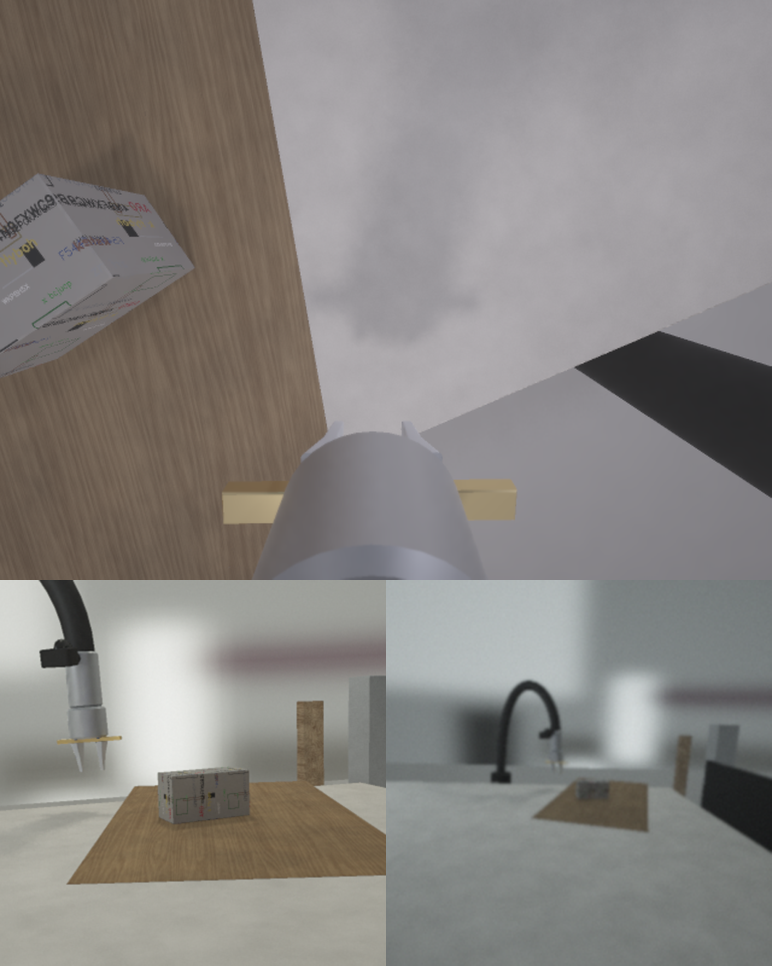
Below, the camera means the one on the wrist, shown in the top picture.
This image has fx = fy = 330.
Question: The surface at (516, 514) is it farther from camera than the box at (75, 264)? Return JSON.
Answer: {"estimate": true}

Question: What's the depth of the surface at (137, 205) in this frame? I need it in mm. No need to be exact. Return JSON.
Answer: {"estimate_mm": 183}

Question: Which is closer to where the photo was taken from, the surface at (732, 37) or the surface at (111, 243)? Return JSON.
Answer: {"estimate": "surface at (111, 243)"}

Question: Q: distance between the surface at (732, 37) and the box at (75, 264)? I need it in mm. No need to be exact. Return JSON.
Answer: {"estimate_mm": 352}

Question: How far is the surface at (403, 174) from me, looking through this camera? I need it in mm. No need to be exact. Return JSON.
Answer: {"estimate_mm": 192}

